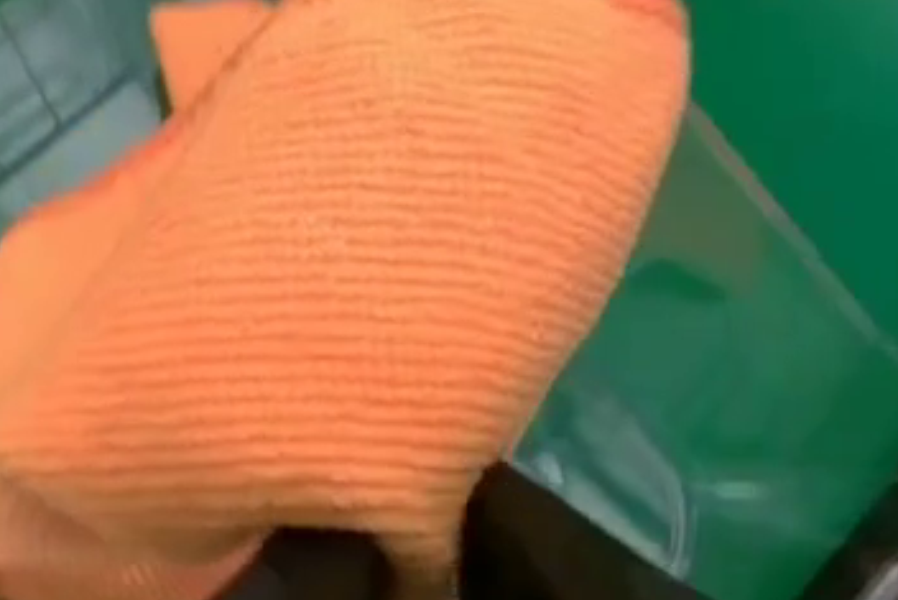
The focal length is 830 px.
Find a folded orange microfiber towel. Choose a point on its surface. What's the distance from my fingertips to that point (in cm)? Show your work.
Where the fingertips would meet: pixel (420, 492), depth ≈ 10.9 cm
Folded orange microfiber towel: pixel (322, 274), depth ≈ 9.1 cm
Forward = object depth - fingertip depth = 9.1 - 10.9 = -1.8 cm
Right of the fingertips ≈ -1.2 cm
Down from the fingertips ≈ -2.7 cm
Distance = √(forward² + right² + down²) = √((-1.8)² + (-1.2)² + (-2.7)²) = 3.5 cm
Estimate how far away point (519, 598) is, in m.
0.081
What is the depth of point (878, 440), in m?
0.240
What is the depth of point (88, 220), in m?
0.112
